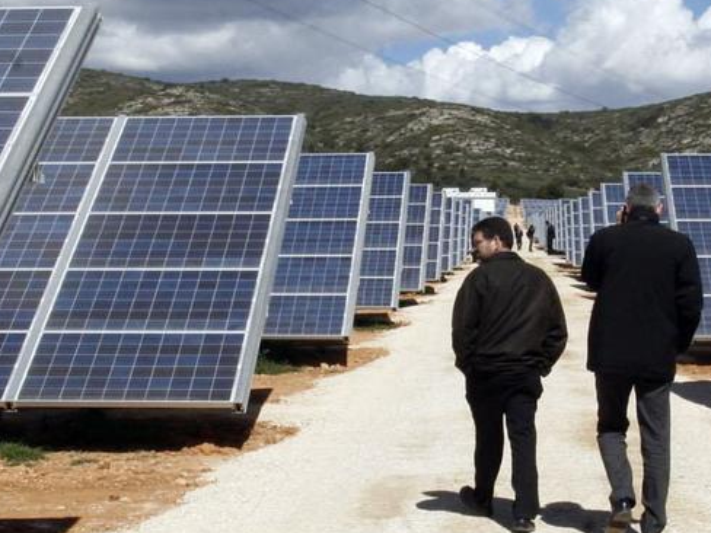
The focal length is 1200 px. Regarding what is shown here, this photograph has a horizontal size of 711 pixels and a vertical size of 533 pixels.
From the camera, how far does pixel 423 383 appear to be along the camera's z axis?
17.5 m

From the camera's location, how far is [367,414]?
14.8m

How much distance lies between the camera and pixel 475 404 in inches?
361

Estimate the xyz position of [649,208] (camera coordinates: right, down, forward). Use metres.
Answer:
(2.12, -0.42, 8.52)

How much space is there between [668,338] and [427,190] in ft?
91.6

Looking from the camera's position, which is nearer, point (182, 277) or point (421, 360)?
point (182, 277)

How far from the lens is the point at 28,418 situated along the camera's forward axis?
45.6 ft

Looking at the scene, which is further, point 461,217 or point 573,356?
point 461,217

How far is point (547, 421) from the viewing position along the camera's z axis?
13.9m

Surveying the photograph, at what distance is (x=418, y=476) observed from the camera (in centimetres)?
1092

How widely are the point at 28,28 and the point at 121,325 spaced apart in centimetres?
508

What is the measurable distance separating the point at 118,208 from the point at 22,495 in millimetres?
5223

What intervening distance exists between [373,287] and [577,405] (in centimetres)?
1203

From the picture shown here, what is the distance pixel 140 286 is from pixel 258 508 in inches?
179

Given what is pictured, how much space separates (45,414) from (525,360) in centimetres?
693

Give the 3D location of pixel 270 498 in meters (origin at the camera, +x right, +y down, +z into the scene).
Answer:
(-0.70, 1.96, 10.30)

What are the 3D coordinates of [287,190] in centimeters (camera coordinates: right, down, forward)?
(-81, -94, 1506)

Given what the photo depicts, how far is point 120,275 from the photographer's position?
14.0 metres

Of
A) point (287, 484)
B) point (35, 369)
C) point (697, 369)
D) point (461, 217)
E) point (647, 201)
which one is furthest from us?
point (461, 217)

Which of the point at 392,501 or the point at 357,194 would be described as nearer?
the point at 392,501

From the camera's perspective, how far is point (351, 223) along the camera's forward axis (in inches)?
858

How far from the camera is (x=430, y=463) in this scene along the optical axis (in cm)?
1154

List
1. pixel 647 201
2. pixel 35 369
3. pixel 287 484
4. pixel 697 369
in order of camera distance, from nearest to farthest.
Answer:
pixel 647 201, pixel 287 484, pixel 35 369, pixel 697 369
